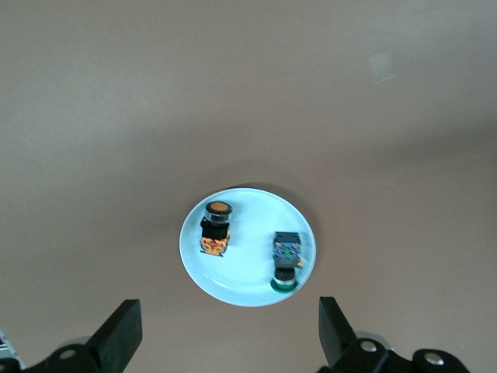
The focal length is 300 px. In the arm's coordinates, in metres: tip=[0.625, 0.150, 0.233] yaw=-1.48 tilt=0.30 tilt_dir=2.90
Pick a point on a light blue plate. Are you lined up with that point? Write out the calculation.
Light blue plate: pixel (237, 279)
Where the gripper would land: (261, 171)
Gap right in the image ≈ -0.035 m
Gap up in the image ≈ -0.166 m
Image right, in the arm's axes = (cos(yaw), sin(yaw)) = (cos(-1.48), sin(-1.48)) = (0.091, -0.996)
Image up, in the arm's axes = (-sin(yaw), cos(yaw)) = (0.996, 0.091)
Move = gap right × image right + gap up × image up = -0.035 × (0.091, -0.996) + (-0.166) × (0.996, 0.091) = (-0.169, 0.020) m
Goal = tip + move = (0.625, 0.150) + (-0.169, 0.020) = (0.456, 0.170) m
Length of the move = √((-0.169)² + 0.020²) = 0.170 m
Lined up (within 0.02 m)? 0.170 ≥ 0.02, so no
